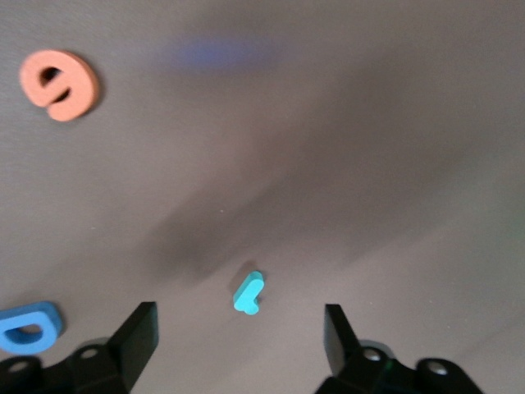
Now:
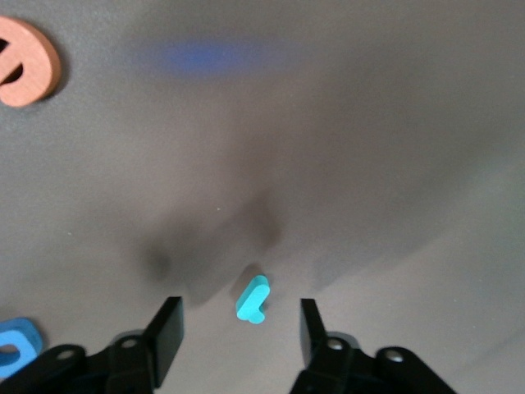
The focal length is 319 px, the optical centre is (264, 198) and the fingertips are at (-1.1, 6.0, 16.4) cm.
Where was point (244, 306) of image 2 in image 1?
[240, 299]
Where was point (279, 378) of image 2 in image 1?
[270, 369]
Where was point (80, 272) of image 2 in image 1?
[99, 262]
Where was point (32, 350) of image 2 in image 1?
[54, 330]
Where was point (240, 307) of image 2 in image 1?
[237, 299]
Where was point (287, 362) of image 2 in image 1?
[277, 353]
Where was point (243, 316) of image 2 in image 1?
[239, 307]
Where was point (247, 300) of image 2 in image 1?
[243, 293]
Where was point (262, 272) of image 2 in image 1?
[258, 268]
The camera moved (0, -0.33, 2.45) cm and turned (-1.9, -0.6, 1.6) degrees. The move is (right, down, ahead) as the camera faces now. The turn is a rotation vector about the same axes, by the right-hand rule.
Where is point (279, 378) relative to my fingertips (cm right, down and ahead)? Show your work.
Same point in image 1: (270, 369)
Lens distortion: small
With the camera's turn undone = (270, 369) rotated by (1.9, 0.6, -1.6) degrees = (278, 355)
Disparity in y = 355 - 378 = -23 px
Pixels from centre = 355 - 198 = 157 px
Depth = (focal length * move down - pixels from centre * move ahead) / disparity = (319 * (-0.33) - 157 * 2.45) / (-23) = (-105.27 - 384.65) / (-23) = -489.92 / (-23) = 21.3 cm
Right of the camera ≈ 1.0 cm
Down from the camera ≈ 12.2 cm
From the fingertips = (right, down, depth) - fingertips = (1.0, 12.2, 21.3) - (-1.1, 6.0, 16.4) = (2.1, 6.2, 4.9) cm
Between the fingers? no
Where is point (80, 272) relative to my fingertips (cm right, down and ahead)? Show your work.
Same point in image 1: (99, 262)
Lens distortion: small
With the camera's turn undone = (99, 262) rotated by (1.9, 0.6, -1.6) degrees = (106, 255)
Disparity in x = 106 - 80 = 26 px
Pixels from centre = 106 - 264 = -158 px
Depth = (focal length * move right - pixels from centre * move ahead) / disparity = (319 * 0 - (-158) * 2.45) / 26 = (0 - (-387.1)) / 26 = 387.1 / 26 = 14.9 cm
Right of the camera = (x - centre x) * depth / focal length = (80 - 264) * 14.9 / 319 = -8.6 cm
Down from the camera = (y - centre y) * depth / focal length = (272 - 198) * 14.9 / 319 = 3.5 cm
From the fingertips = (right, down, depth) - fingertips = (-8.6, 3.5, 14.9) - (-1.1, 6.0, 16.4) = (-7.5, -2.5, -1.5) cm
Between the fingers? no
